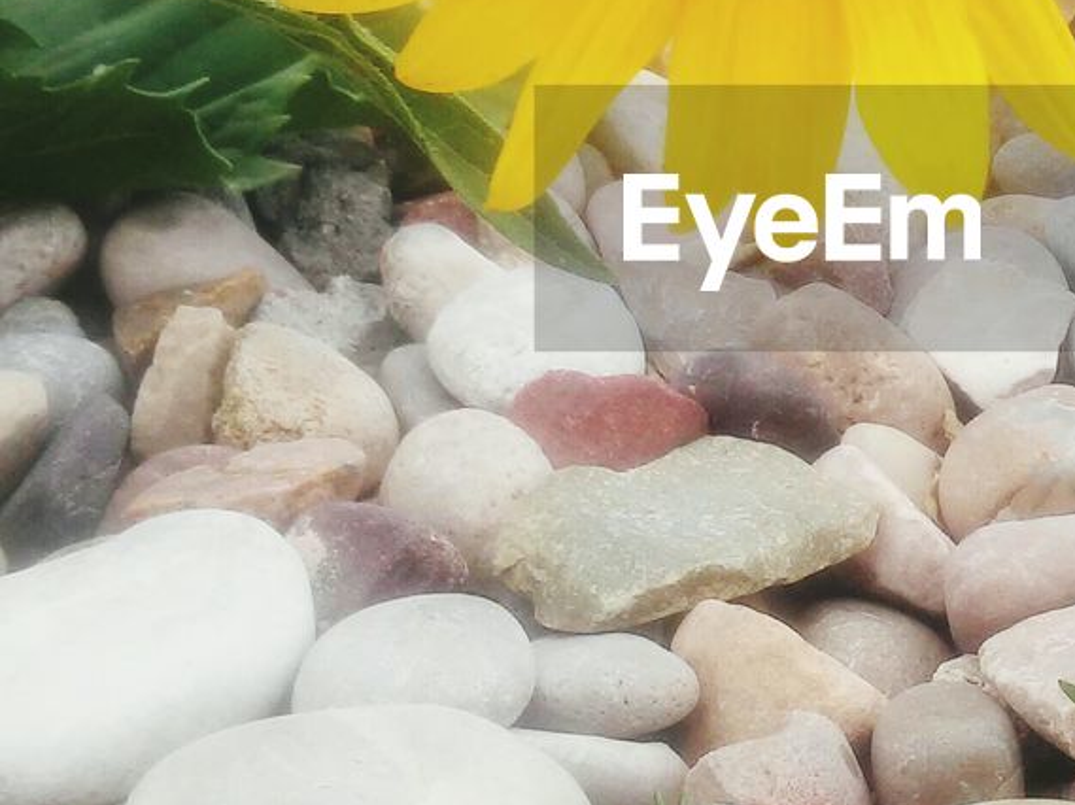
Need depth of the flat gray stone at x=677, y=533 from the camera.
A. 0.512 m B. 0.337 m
B.
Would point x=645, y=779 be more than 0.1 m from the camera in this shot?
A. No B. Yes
B.
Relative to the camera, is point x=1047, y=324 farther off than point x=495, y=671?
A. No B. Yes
B.
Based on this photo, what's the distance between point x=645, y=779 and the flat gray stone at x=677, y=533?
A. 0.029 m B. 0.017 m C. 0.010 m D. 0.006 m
A.
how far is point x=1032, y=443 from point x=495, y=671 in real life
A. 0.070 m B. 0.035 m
A.
